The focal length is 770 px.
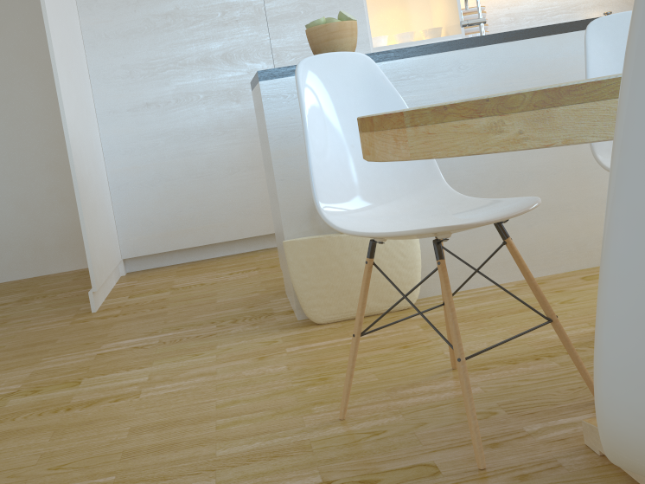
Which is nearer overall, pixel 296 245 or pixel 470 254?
pixel 296 245

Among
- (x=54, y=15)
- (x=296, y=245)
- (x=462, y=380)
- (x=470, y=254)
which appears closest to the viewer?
(x=462, y=380)

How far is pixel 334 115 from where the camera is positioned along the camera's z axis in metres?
1.93

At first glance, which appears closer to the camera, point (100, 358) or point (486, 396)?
point (486, 396)

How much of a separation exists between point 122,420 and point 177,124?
2679 millimetres

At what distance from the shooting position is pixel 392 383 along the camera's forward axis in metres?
2.13

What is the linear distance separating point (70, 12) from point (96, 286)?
1.57m

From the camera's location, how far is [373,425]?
6.12ft

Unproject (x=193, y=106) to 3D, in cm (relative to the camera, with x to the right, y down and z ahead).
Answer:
(-78, -81, 452)

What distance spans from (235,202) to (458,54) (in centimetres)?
209

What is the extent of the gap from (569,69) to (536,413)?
1.62 m

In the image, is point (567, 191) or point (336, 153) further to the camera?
point (567, 191)

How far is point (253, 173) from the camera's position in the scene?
462 cm

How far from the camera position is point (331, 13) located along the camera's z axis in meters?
4.56

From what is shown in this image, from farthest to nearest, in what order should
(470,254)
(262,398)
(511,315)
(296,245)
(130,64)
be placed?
(130,64)
(470,254)
(296,245)
(511,315)
(262,398)

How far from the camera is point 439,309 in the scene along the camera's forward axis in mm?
2789

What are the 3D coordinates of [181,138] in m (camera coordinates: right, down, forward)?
(-0.85, -0.62, 4.53)

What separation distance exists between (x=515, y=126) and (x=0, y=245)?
4806 mm

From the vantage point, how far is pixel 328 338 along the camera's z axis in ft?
8.67

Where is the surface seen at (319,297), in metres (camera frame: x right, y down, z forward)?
(-0.01, 0.20, 2.79)

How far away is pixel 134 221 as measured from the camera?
4563mm

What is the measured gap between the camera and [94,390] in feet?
8.04

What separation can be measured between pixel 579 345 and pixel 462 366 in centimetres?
73
